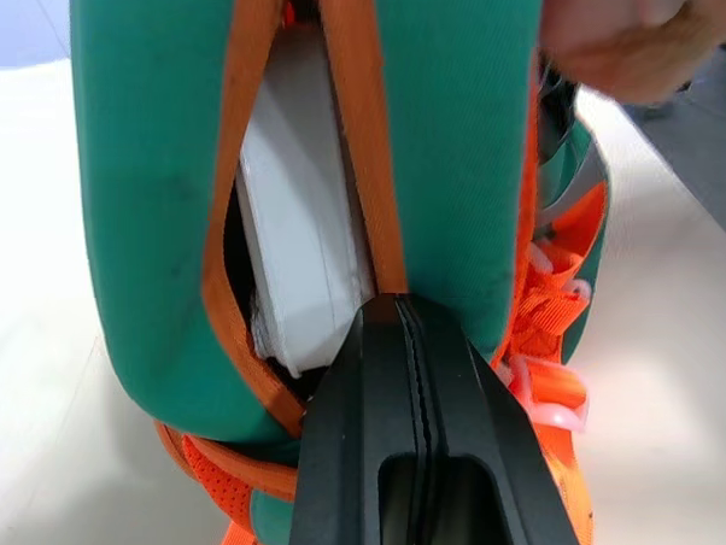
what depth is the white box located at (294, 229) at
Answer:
Approx. 3.3 inches.
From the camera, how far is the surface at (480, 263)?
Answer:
Approx. 3.3 inches.
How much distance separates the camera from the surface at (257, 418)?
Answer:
Approx. 3.6 inches.
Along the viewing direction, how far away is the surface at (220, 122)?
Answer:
Approx. 2.7 inches.
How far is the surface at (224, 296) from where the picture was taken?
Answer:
Approx. 3.3 inches.
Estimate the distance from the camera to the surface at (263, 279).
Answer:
Approx. 3.3 inches.
